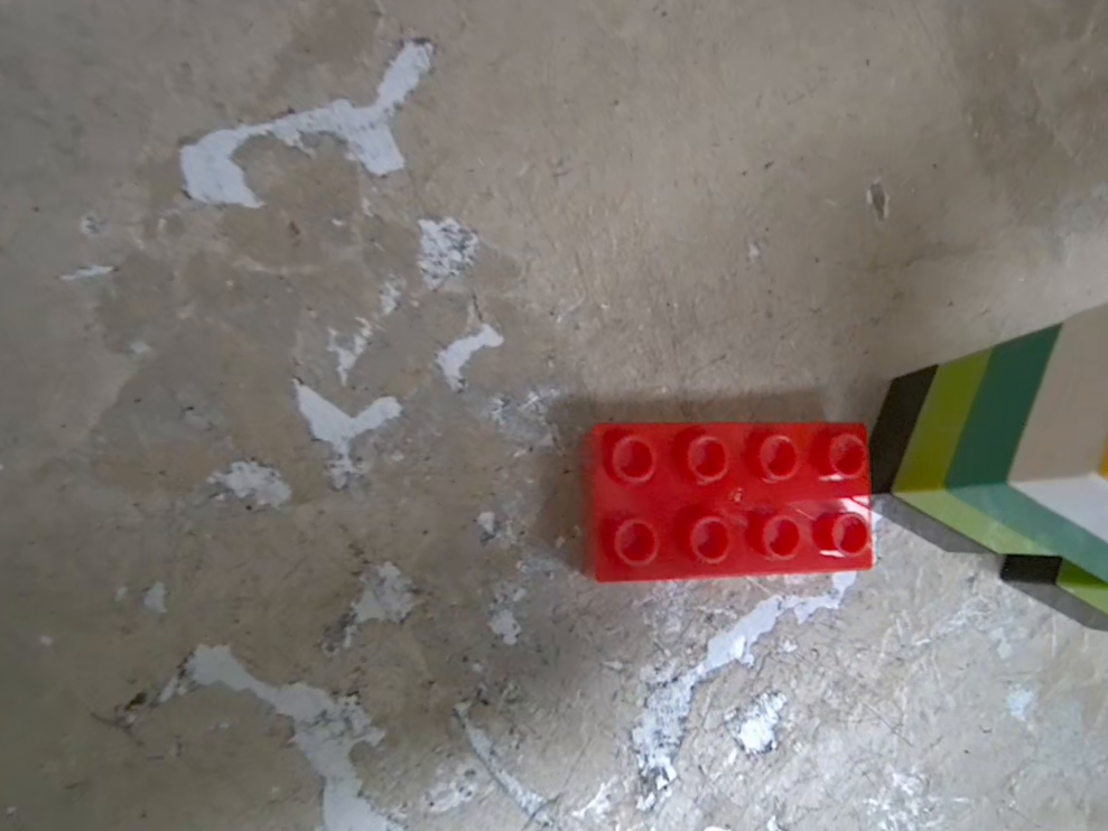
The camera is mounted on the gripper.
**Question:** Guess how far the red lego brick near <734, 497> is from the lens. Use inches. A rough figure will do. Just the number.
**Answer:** 6

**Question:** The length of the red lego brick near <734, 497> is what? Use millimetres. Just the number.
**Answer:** 63

